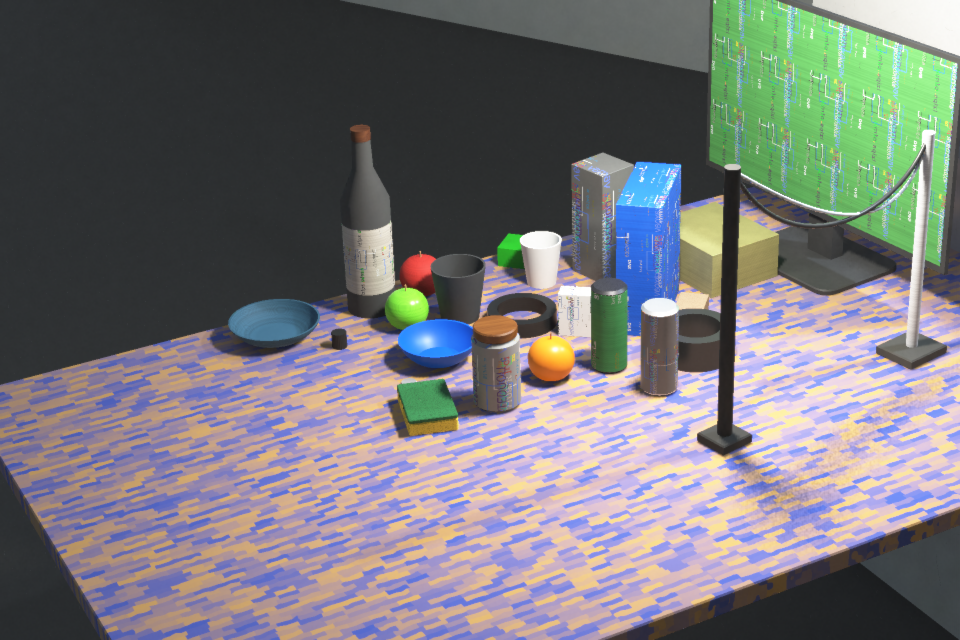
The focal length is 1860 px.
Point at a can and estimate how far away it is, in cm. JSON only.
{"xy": [609, 325], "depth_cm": 266.8}
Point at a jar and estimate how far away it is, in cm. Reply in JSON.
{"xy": [496, 364], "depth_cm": 257.7}
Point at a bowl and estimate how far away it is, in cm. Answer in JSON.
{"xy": [436, 342], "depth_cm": 279.6}
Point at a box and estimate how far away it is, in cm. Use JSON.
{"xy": [649, 236], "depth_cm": 272.8}
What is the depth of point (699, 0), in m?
5.83
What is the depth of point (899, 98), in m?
2.75
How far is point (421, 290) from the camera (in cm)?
292.3
